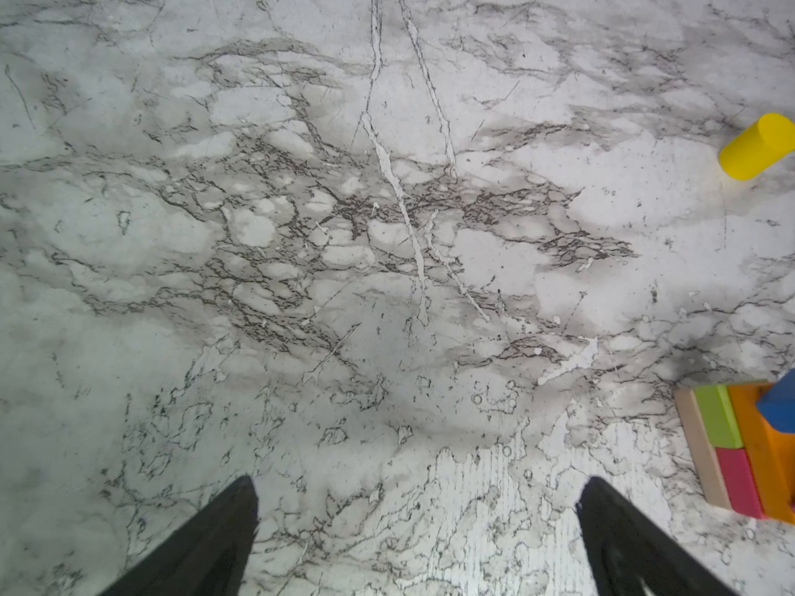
[request] to reach the yellow cylinder located at (772, 137) the gripper should move how much each direction in its frame
Round it. Answer in a sentence.
[reply] It's 24 cm to the right, 8 cm up and 19 cm forward.
[request] Along the gripper's pointing direction, how far is the fingertip plane from the orange slab located at (789, 460)? Round it. Tell me briefly.
[reply] Around 4 cm to go.
[request] How far are the fingers' ends from the green block located at (713, 398)? Round it. Answer in a sentence.
[reply] The gap is 18 cm.
[request] In the approach direction, what's the distance between the fingertips and the pink block located at (733, 458)? Round it. Answer in a sentence.
[reply] I'd say 6 cm.
[request] Based on this wrist cam shot, is the pink block located at (733, 458) left of where the TCP is now? True or false?
[reply] False.
[request] On which side, left or right, of the fingers is the orange slab located at (789, 460)? Tell me briefly.
[reply] Right.
